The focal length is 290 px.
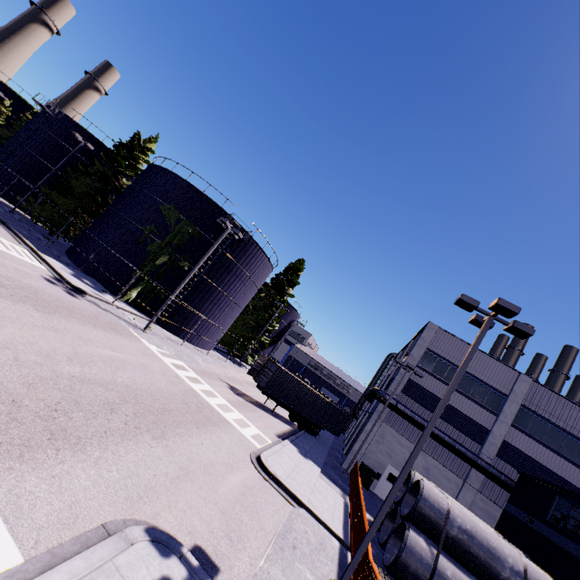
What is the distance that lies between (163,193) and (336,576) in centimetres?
2891

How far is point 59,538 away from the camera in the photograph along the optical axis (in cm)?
481

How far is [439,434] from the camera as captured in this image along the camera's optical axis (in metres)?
22.8

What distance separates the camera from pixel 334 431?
95.2 ft

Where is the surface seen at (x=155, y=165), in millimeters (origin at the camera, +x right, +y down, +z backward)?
(-13639, -12629, -29391)

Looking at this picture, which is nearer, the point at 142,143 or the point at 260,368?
the point at 260,368

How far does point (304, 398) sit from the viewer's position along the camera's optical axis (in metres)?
26.5

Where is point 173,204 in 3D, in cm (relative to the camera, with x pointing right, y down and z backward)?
(-1083, -796, -2697)

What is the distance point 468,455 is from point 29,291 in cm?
2986

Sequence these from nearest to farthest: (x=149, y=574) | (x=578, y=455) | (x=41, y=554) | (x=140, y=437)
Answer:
(x=41, y=554)
(x=149, y=574)
(x=140, y=437)
(x=578, y=455)

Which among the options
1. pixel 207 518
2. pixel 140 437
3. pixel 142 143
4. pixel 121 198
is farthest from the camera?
pixel 142 143

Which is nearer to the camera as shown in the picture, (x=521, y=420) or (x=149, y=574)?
(x=149, y=574)

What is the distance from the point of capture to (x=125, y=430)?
28.9 feet

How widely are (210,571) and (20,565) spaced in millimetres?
3714

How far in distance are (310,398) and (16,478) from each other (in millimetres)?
23678

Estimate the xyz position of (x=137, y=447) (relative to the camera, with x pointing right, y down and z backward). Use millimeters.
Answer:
(-4439, 4570, -8430)

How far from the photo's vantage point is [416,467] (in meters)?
23.5

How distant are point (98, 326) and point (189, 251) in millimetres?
12603

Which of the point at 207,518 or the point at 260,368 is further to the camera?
the point at 260,368

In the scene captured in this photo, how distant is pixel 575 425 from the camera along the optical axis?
22656 mm

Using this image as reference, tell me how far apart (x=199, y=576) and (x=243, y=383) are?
24655 mm

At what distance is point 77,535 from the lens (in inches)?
199

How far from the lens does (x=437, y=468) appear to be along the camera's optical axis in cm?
2327
